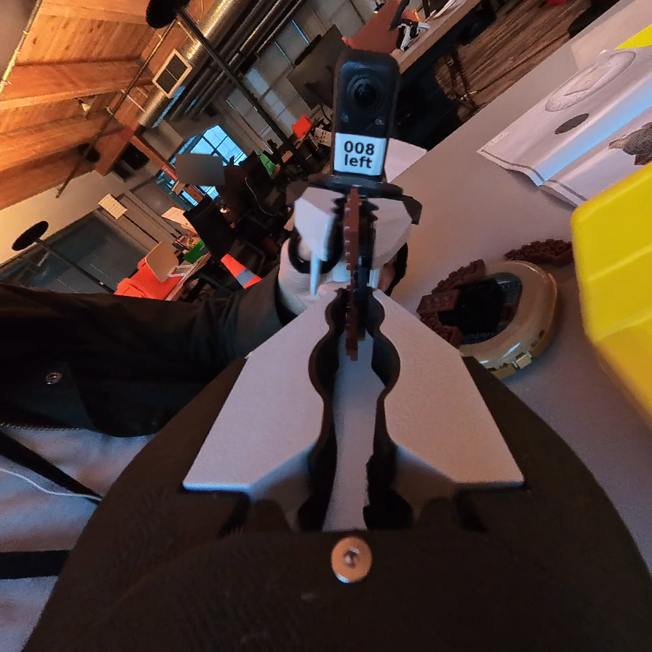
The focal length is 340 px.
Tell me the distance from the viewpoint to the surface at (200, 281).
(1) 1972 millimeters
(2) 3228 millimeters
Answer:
(2)
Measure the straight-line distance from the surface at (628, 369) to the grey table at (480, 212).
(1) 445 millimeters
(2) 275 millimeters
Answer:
(2)
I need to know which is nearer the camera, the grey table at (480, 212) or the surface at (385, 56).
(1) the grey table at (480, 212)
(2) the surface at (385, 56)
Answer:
(2)
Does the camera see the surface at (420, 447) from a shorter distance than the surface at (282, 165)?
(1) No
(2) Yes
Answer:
(2)
